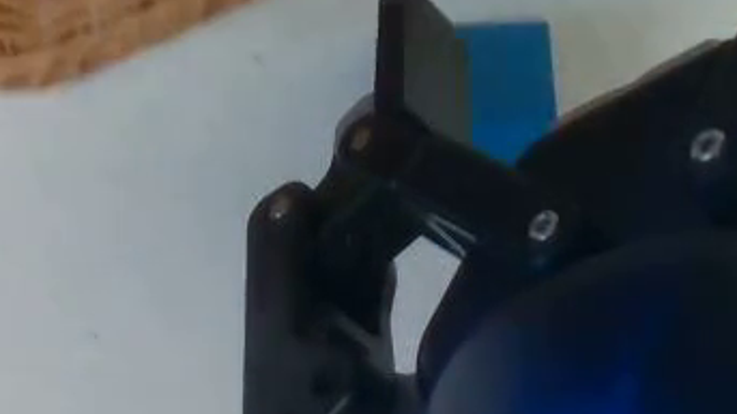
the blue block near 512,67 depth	42 centimeters
